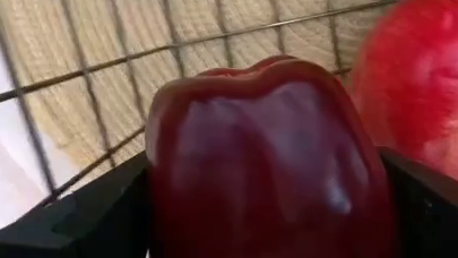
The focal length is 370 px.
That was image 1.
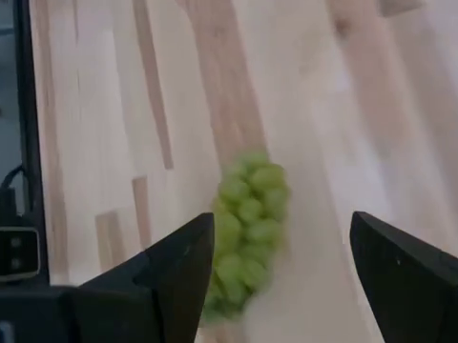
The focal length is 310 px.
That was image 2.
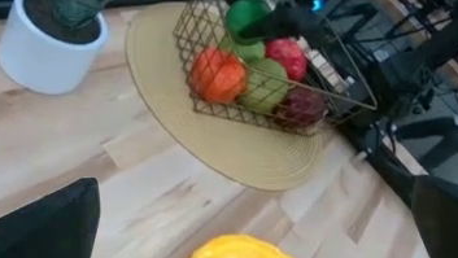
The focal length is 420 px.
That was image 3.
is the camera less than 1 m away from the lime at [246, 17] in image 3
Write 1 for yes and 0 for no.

1

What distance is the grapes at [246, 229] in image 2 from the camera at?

0.228 m

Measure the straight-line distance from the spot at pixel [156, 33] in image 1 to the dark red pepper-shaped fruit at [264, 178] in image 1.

0.123 m

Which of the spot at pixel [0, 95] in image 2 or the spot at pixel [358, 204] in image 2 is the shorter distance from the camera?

the spot at pixel [358, 204] in image 2

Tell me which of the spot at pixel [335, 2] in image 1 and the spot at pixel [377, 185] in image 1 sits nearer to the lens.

the spot at pixel [377, 185] in image 1

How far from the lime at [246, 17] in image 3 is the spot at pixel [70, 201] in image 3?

0.510 m

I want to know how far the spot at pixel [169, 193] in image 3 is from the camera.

0.468 m

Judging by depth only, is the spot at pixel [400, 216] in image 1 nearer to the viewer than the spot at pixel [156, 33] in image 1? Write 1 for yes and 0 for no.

1

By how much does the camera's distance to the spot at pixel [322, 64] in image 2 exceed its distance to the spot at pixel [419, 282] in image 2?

0.223 m

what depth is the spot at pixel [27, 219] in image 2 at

0.316 m

